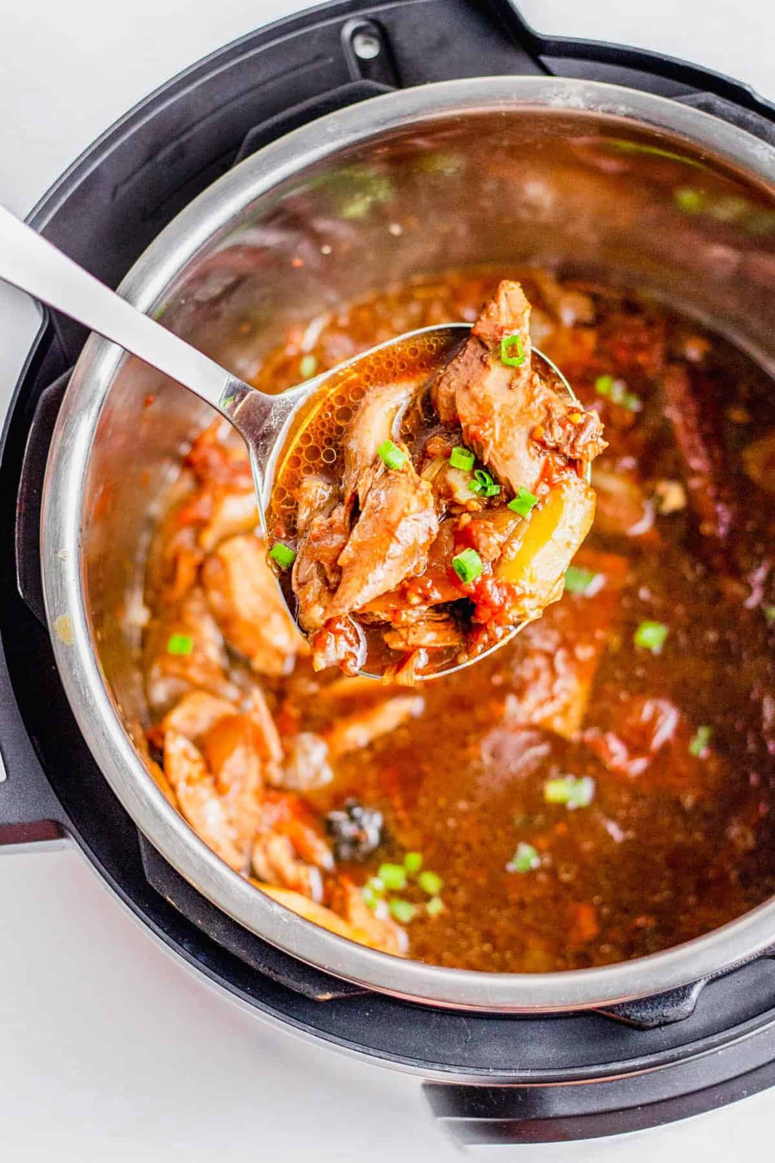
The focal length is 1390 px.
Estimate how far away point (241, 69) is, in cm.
37.9
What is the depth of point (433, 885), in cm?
43.8
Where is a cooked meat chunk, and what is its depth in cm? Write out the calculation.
Pixel: (513, 400)
Edges: (475, 324), (543, 472)
Size in the image = √((543 - 475)² + (472 - 324)²) = 163 px
Real size ≈ 4.3 cm
Depth = focal length · real size / size in the image = 1390 · 4.3 / 163 = 36.7 cm
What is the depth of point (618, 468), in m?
0.46
